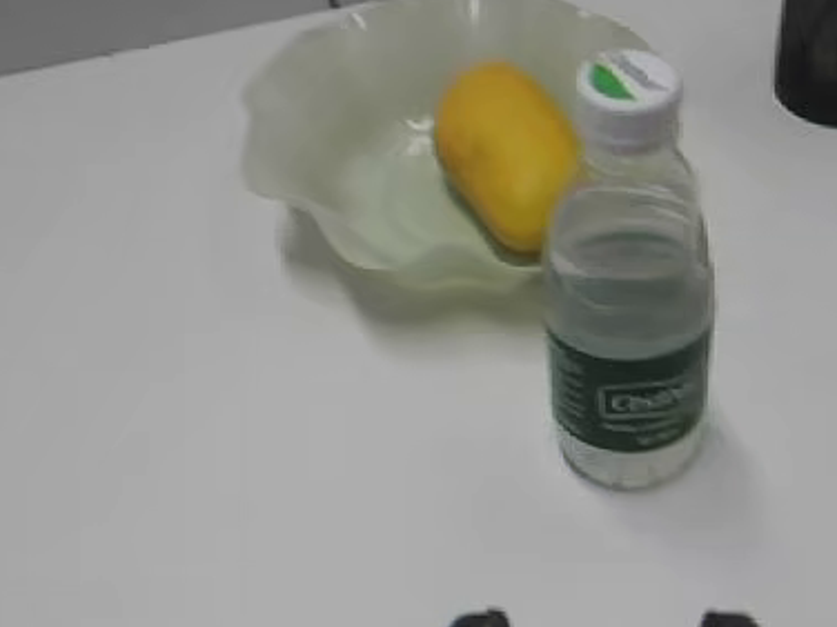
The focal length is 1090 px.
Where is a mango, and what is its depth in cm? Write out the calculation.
Position in the image: (510, 150)
Edges: (459, 194), (562, 112)
Size in pixels = sqrt((562 - 459)^2 + (194 - 112)^2) = 132 px
Real size ≈ 6.2 cm
Depth = focal length * real size / size in pixels = 1090 * 6.2 / 132 = 51.2 cm
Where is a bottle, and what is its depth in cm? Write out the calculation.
Position in the image: (628, 261)
Edges: (546, 270), (709, 270)
Size in pixels = 709 - 546 = 163 px
Real size ≈ 5.4 cm
Depth = focal length * real size / size in pixels = 1090 * 5.4 / 163 = 36.1 cm
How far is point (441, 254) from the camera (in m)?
0.46
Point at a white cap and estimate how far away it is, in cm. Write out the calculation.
Position in the image: (628, 90)
Edges: (577, 101), (680, 101)
Size in pixels = 680 - 577 = 103 px
Real size ≈ 3.0 cm
Depth = focal length * real size / size in pixels = 1090 * 3.0 / 103 = 31.7 cm
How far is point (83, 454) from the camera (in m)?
0.45
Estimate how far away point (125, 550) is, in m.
0.41
